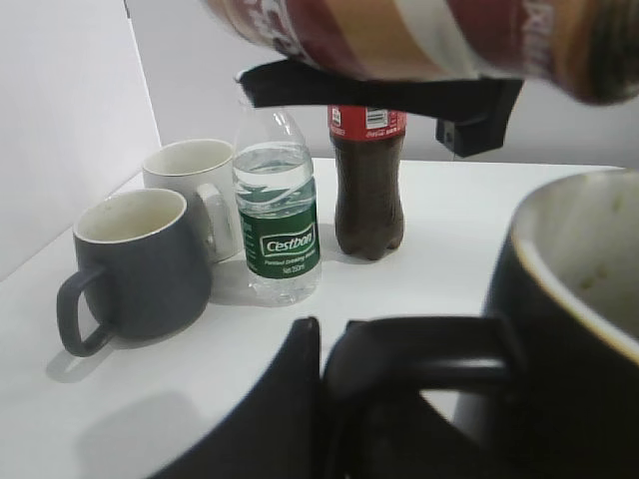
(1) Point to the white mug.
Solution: (194, 185)
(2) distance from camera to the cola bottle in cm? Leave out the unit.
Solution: 39.7
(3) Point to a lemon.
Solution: not in frame
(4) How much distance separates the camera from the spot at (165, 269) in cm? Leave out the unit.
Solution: 34.0
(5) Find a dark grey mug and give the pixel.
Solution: (141, 265)
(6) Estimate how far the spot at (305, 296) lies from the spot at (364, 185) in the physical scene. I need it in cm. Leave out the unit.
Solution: 10.2
